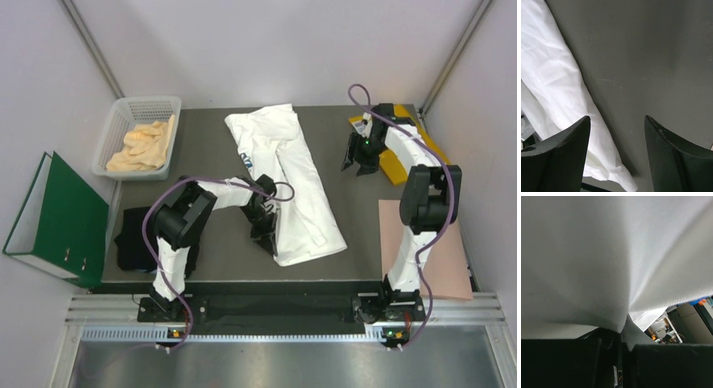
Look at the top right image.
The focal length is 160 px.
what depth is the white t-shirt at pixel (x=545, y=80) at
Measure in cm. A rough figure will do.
Its depth is about 24 cm.
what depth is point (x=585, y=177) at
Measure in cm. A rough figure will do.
Its depth is about 43 cm.
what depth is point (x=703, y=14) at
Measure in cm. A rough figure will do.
Its depth is about 14 cm.
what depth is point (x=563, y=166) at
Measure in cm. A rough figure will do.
Its depth is about 8 cm.
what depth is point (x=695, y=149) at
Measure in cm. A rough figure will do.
Its depth is about 7 cm.
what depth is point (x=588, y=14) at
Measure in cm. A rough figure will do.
Its depth is about 18 cm.
